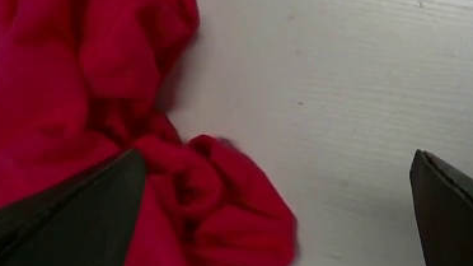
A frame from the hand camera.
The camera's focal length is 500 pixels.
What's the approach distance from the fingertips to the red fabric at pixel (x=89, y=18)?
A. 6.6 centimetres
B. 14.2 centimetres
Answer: B
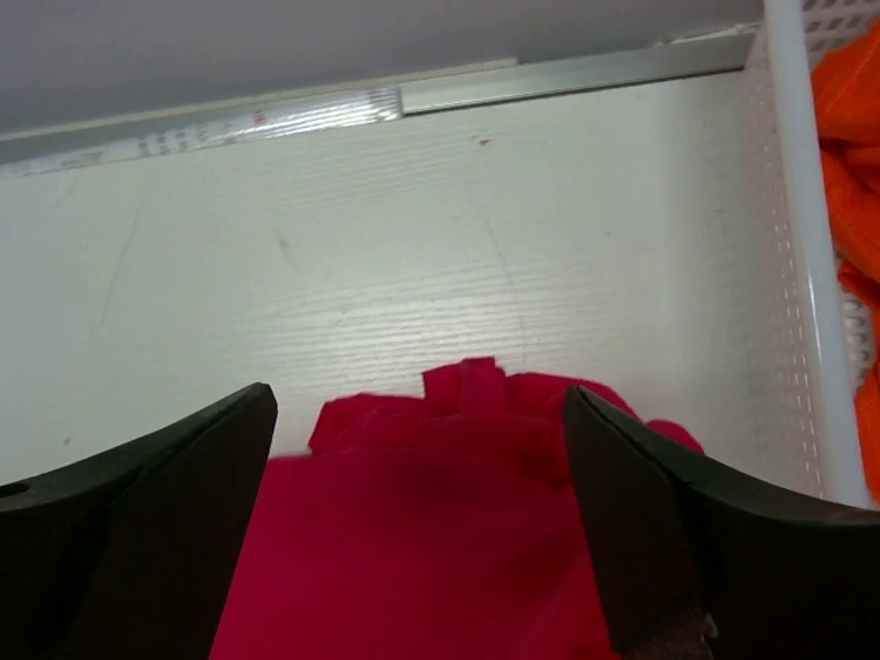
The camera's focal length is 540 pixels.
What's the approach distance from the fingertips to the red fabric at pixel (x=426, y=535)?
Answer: 1.7 centimetres
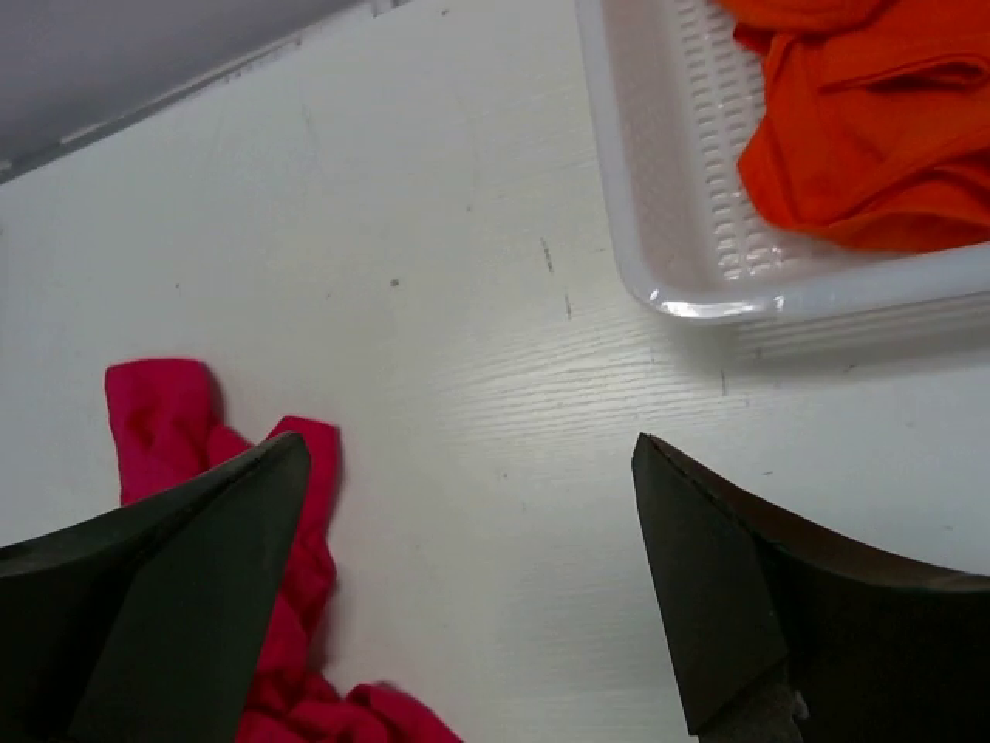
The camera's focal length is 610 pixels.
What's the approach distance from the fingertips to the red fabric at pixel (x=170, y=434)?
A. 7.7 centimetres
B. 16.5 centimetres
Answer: B
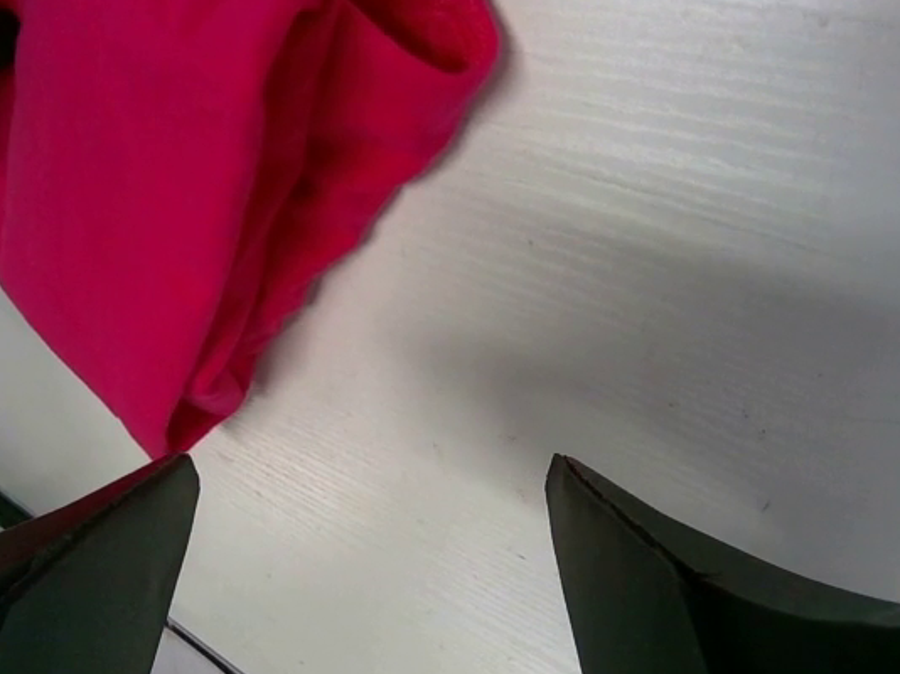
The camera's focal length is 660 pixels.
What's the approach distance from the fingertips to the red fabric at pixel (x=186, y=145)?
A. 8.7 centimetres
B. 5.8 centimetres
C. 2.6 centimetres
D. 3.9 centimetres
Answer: A
